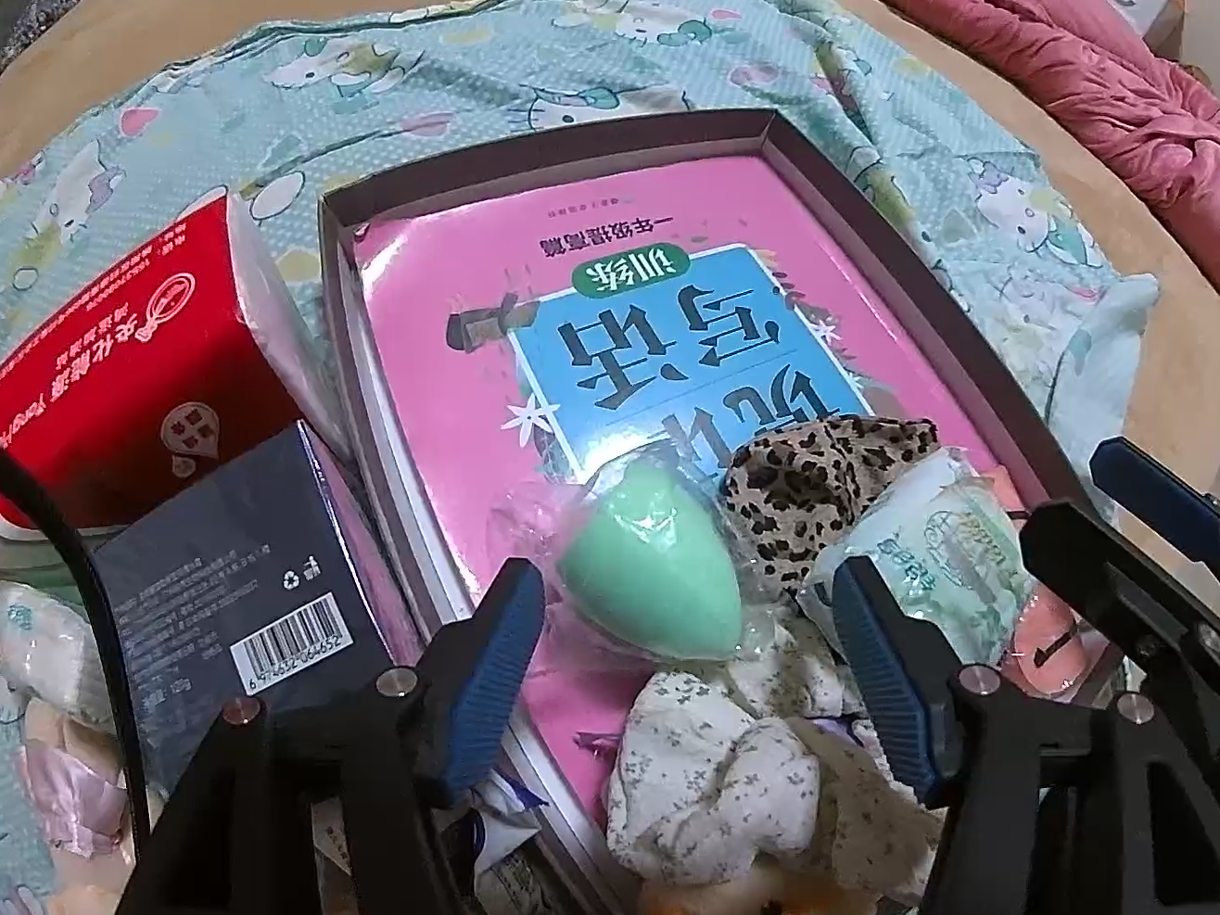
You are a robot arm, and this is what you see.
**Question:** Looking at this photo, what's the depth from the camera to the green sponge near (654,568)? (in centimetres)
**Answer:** About 12.7 cm.

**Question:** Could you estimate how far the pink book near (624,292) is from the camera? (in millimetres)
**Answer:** It's roughly 219 mm from the lens.

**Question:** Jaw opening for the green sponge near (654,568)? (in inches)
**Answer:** Around 1.8 in, I'd say.

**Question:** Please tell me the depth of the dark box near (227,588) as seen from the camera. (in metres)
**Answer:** Looks like 0.087 m.

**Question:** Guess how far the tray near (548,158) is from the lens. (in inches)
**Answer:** That's 9.0 in.

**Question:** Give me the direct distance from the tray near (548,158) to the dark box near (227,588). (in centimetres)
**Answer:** Around 21.0 cm, point to point.

